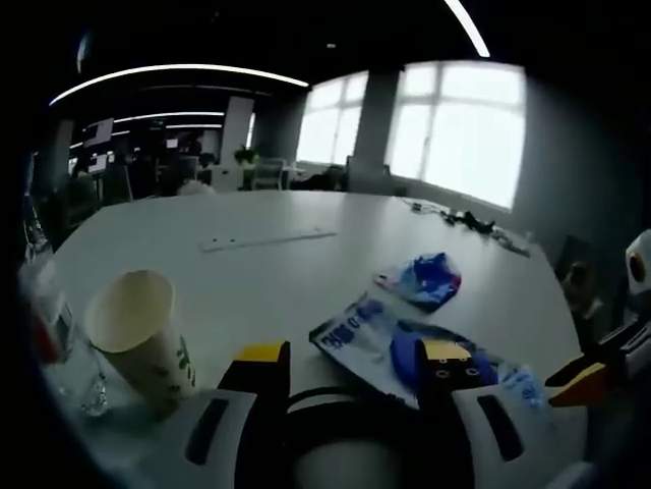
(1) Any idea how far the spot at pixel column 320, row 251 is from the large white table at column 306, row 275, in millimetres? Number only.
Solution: 96
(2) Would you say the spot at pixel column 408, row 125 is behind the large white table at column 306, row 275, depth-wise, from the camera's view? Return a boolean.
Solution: True
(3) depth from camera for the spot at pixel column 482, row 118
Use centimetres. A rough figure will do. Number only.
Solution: 169
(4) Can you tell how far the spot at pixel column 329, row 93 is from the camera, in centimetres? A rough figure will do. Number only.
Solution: 328
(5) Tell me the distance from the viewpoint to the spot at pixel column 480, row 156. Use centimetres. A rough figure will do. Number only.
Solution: 183
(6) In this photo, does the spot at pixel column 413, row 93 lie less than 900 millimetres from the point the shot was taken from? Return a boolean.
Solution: False
